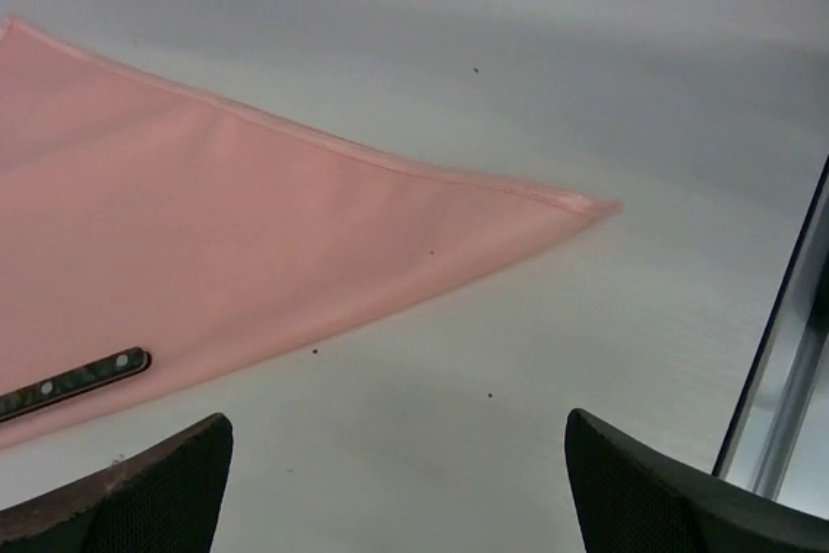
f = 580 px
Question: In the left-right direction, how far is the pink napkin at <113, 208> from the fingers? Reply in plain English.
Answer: Taken left-right from the claw, the pink napkin at <113, 208> is located 0.170 meters left.

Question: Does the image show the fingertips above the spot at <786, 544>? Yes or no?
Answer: Yes.

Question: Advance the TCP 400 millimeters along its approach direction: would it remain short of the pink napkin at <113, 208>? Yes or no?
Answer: No.

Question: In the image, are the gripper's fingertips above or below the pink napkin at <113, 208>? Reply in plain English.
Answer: In the image, the gripper's fingertips are below the pink napkin at <113, 208>.

